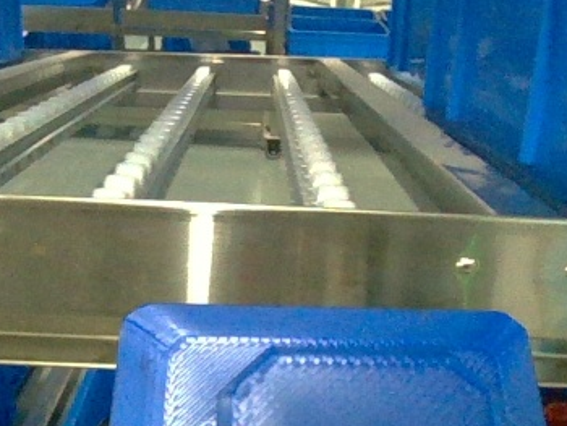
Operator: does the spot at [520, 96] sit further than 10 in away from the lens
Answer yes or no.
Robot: yes
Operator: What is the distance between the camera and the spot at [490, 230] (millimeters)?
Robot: 301 mm
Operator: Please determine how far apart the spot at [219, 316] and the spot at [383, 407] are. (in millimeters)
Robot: 19 mm
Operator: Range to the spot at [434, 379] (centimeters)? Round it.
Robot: 6 cm
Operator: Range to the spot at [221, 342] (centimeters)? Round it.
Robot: 6 cm
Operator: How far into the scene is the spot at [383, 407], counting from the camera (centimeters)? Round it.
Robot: 6 cm
